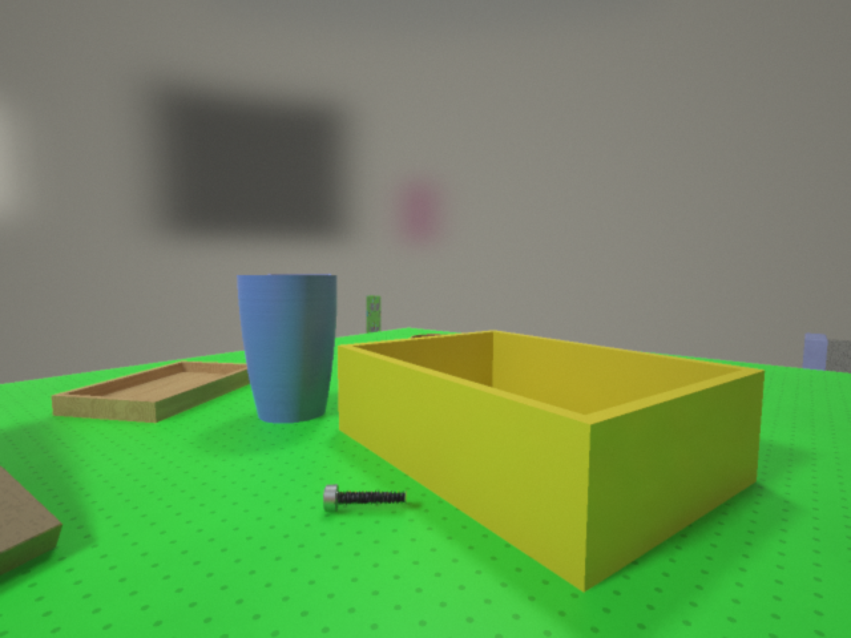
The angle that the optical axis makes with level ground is 6°.
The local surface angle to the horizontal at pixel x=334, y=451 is 0°.
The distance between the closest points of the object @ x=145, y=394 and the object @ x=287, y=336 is 54 mm.
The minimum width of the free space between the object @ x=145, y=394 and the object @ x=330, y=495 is 182 mm.
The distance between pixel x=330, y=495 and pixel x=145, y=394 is 261 mm.
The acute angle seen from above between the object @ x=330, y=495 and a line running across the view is 1°.
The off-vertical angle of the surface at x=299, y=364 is 7°.
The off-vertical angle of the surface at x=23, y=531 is 63°.
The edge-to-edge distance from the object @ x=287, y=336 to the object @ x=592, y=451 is 22 mm.
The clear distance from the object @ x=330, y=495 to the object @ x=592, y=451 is 18 mm.
